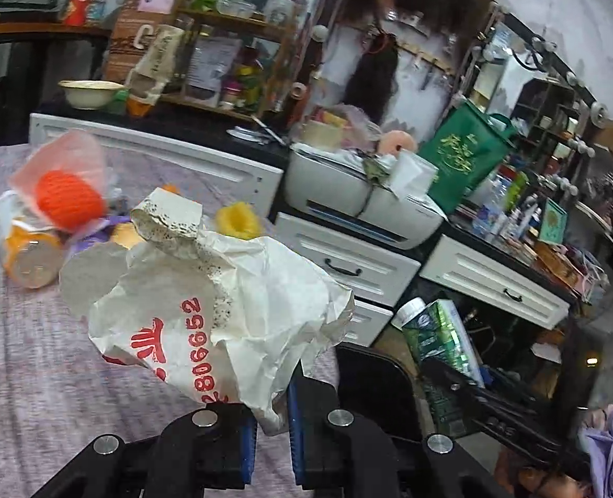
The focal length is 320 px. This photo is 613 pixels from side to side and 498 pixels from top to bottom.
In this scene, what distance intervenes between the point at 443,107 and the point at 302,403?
1.24 m

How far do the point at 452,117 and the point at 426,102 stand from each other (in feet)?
0.87

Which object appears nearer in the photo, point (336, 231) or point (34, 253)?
point (34, 253)

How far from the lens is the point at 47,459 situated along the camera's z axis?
11.7 centimetres

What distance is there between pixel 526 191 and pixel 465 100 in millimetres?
567

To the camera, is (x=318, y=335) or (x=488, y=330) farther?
(x=488, y=330)

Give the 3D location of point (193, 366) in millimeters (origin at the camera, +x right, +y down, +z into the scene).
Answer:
(-35, 37, 92)

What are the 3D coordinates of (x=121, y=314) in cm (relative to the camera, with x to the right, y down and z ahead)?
(-6.4, 2.2, 9.6)

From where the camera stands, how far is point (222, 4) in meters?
0.73

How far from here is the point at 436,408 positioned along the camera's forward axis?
233 mm

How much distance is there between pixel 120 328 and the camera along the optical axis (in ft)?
0.31

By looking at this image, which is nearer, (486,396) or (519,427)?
(519,427)

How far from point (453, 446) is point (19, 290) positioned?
0.34 m

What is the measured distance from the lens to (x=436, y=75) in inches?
38.83

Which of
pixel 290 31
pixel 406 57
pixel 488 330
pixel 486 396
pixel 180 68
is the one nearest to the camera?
pixel 486 396

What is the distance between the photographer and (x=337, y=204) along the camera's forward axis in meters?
0.77

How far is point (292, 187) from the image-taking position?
2.519ft

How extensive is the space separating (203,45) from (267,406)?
1.03 meters

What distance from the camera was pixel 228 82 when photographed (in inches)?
34.47

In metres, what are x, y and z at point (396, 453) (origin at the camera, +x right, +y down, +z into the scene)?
(0.025, 0.051, 0.068)

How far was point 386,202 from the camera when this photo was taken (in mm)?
746

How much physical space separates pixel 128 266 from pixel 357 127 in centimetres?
87.1

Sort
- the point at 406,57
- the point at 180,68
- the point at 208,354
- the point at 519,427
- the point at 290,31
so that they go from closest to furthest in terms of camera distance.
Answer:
1. the point at 208,354
2. the point at 519,427
3. the point at 290,31
4. the point at 180,68
5. the point at 406,57
